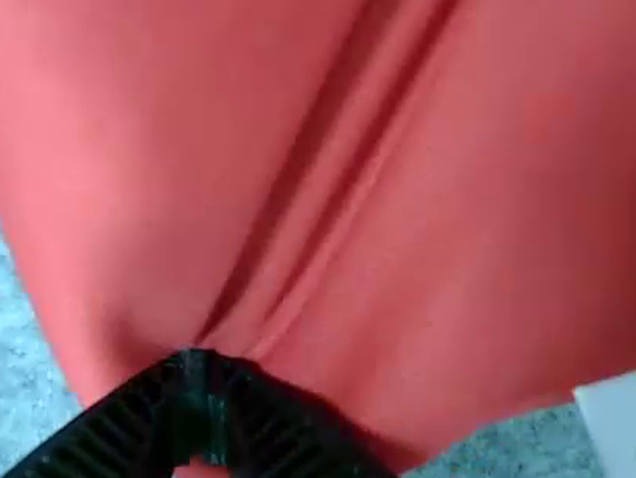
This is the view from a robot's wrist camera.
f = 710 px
Distance, the spot at column 557, row 402 to the spot at column 75, row 346 in inches? Digits only. -> 3.6
Estimate the camera's range to the spot at column 635, row 192. Use inches. Digits only. -> 5.0
how about the spot at column 243, row 391, is it farther than 7.5 inches from the camera
(yes/no) -> No.
Where along the depth axis is the spot at column 557, row 402, counting from the camera in inches? Digits only. -> 5.4
The spot at column 243, row 391 and the spot at column 262, row 296: distance in inches? Digits only. -> 0.8
